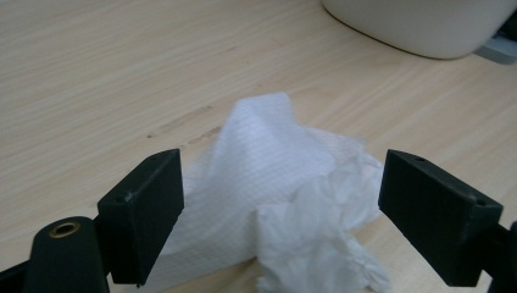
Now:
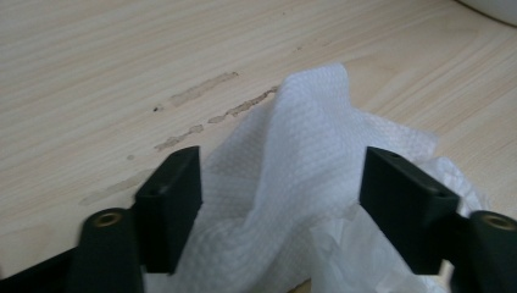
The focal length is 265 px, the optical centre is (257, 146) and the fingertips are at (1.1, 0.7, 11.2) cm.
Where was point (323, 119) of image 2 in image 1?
[264, 128]
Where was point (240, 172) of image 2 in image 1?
[209, 174]
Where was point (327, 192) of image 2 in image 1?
[272, 181]
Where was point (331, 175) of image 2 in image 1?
[274, 169]
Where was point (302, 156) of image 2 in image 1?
[249, 155]
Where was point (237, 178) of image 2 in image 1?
[205, 180]
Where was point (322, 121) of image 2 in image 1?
[263, 130]
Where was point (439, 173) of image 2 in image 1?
[359, 164]
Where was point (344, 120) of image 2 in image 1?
[286, 130]
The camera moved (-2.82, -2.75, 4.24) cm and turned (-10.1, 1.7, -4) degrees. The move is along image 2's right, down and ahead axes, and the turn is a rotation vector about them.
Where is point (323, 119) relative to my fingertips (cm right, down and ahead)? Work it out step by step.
Match in image 1: (264, 128)
Lens distortion: small
With the camera's turn undone = (264, 128) rotated by (10.1, -1.7, 4) degrees = (259, 80)
Parallax in x = 259 − 323 = -64 px
Pixels from centre = 259 − 257 = 2 px
Depth = (focal length × move right − pixels from centre × move ahead) ÷ parallax = (265 × (-2.82) − 2 × 4.24) ÷ (-64) = (-747.3 − 8.48) ÷ (-64) = -755.78 ÷ (-64) = 11.8 cm
Right of the camera = (x − centre x) × depth ÷ focal length = (323 − 257) × 11.8 ÷ 265 = 2.9 cm
Down from the camera = (y − centre y) × depth ÷ focal length = (119 − 146) × 11.8 ÷ 265 = -1.2 cm
Offset = (right, down, depth) − fingertips = (2.9, -1.2, 11.8) − (1.1, 0.7, 11.2) = (1.8, -1.9, 0.6) cm
Between the fingers? maybe
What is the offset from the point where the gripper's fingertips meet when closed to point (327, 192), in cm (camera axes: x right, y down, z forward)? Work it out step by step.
Match in image 1: (272, 181)
Lens distortion: small
With the camera's turn undone = (272, 181) rotated by (10.1, -1.7, 4) degrees = (263, 135)
Parallax in x = 263 − 327 = -64 px
Pixels from centre = 263 − 257 = 6 px
Depth = (focal length × move right − pixels from centre × move ahead) ÷ parallax = (265 × (-2.82) − 6 × 4.24) ÷ (-64) = (-747.3 − 25.44) ÷ (-64) = -772.74 ÷ (-64) = 12.1 cm
Right of the camera = (x − centre x) × depth ÷ focal length = (327 − 257) × 12.1 ÷ 265 = 3.2 cm
Down from the camera = (y − centre y) × depth ÷ focal length = (192 − 146) × 12.1 ÷ 265 = 2.1 cm
Offset = (right, down, depth) − fingertips = (3.2, 2.1, 12.1) − (1.1, 0.7, 11.2) = (2.1, 1.4, 0.9) cm
Between the fingers? maybe
